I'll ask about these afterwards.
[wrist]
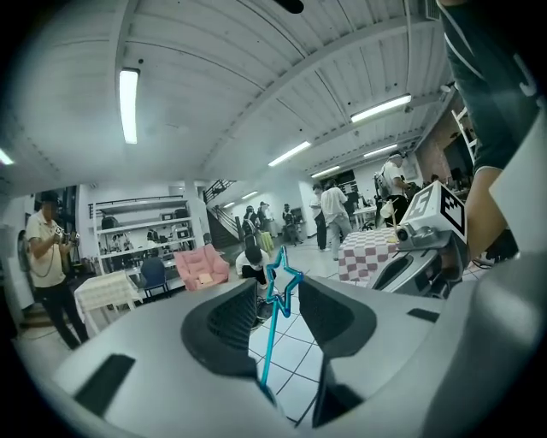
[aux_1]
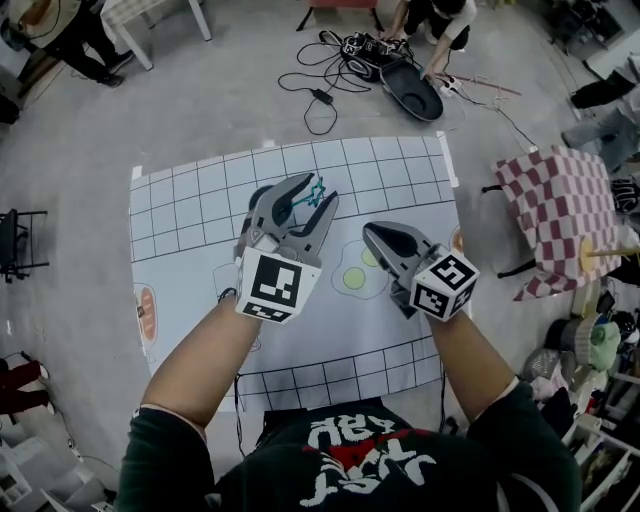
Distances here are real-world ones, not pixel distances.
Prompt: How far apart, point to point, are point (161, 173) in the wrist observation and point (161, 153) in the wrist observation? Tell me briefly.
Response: Estimated: 0.77 m.

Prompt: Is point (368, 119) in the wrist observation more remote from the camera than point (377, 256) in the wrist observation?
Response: Yes.

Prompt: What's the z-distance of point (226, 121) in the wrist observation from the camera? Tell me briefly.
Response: Somewhere near 1.91 m.

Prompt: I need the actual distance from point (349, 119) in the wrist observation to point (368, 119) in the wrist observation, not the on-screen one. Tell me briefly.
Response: About 0.49 m apart.

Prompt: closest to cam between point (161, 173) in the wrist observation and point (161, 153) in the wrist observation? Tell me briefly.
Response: Looks like point (161, 153) in the wrist observation.

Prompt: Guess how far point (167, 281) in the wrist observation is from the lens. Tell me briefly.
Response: About 2.16 m from the camera.

